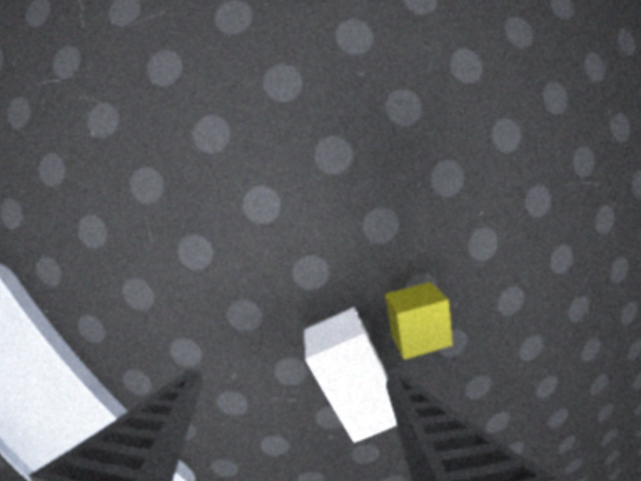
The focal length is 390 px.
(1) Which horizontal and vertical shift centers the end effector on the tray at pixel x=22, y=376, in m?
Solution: 0.187 m to the left, then 0.057 m down
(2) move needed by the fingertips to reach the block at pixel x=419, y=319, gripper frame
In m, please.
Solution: 0.059 m to the right, then 0.009 m up, then 0.035 m forward
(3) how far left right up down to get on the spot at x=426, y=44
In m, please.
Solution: 0.066 m to the right, then 0.141 m up
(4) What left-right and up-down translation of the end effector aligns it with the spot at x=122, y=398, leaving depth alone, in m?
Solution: 0.108 m to the left, then 0.062 m down
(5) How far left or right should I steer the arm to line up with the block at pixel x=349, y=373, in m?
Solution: 0.026 m to the right
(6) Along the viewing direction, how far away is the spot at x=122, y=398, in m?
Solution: 0.211 m
